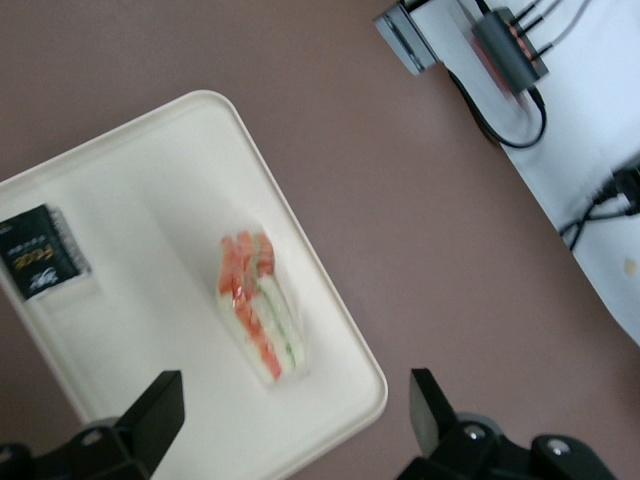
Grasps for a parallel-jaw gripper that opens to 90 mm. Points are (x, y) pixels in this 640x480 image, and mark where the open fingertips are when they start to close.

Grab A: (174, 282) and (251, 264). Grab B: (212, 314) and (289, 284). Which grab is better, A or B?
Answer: B

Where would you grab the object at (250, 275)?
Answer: [[211, 315], [295, 297]]

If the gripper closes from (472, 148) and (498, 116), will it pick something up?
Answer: Yes

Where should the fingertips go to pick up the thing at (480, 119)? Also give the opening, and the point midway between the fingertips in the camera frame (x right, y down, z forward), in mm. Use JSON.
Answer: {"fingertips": [[469, 131], [486, 112]], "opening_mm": 32, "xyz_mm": [175, -135, 436]}

